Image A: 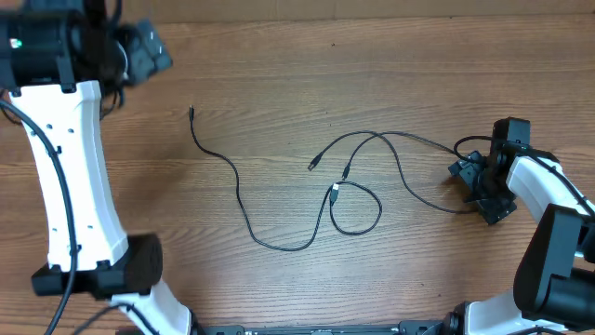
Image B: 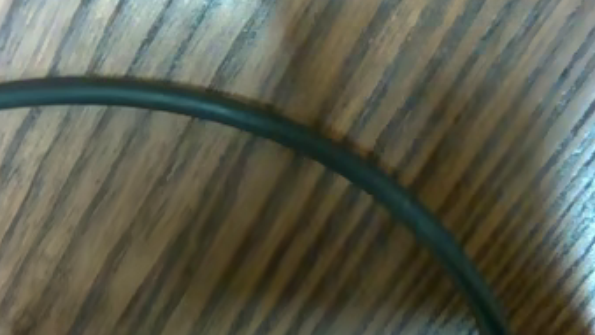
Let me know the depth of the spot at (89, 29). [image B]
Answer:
around 8.6 cm
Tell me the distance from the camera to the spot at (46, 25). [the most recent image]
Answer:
around 8.7 cm
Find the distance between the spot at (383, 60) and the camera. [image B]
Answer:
around 8.4 cm
